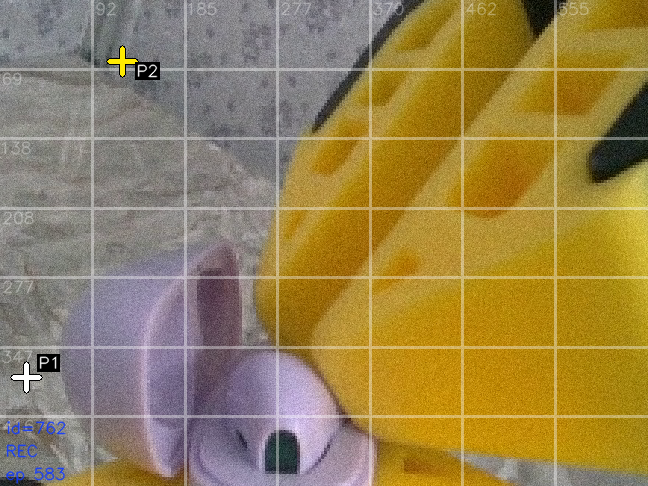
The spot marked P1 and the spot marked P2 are 55.2 cm apart.
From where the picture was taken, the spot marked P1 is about 36.7 cm away.
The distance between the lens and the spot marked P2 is 81.7 cm.
